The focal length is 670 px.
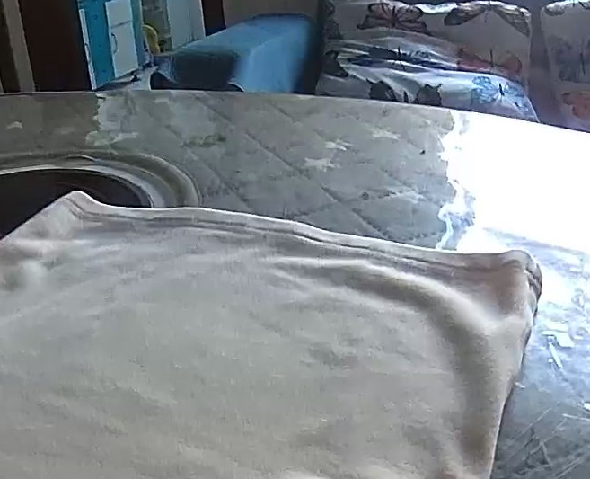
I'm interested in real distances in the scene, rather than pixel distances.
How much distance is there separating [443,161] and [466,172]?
22 millimetres

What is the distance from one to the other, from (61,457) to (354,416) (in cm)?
10.5

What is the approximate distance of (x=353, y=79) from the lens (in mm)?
1753

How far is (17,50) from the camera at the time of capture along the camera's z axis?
256.9cm

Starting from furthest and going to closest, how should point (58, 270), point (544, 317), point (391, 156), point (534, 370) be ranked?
point (391, 156)
point (58, 270)
point (544, 317)
point (534, 370)

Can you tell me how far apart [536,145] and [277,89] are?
48.00 inches

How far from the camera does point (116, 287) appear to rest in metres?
0.317

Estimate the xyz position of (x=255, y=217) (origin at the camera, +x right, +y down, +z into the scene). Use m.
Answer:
(-0.022, -0.012, 0.375)

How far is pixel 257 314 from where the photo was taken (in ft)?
0.951

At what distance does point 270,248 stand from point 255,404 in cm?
12.1

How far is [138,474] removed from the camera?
20.5 centimetres

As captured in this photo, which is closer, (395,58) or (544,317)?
(544,317)

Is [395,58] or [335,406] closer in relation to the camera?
[335,406]

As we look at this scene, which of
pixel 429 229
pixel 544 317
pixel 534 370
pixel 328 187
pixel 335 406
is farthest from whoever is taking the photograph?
pixel 328 187

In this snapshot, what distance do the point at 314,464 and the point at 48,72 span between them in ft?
9.124

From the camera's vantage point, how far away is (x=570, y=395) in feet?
0.818

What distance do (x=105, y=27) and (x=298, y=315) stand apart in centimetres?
344.3

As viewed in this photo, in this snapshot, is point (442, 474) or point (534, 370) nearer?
point (442, 474)

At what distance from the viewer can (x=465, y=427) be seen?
8.68 inches

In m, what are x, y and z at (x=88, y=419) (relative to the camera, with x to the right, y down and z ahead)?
(-0.076, 0.065, 0.230)

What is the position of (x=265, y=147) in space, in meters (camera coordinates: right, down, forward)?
(-0.021, -0.070, 0.506)

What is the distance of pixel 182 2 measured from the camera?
445.9 centimetres

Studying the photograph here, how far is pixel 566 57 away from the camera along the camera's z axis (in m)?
1.775
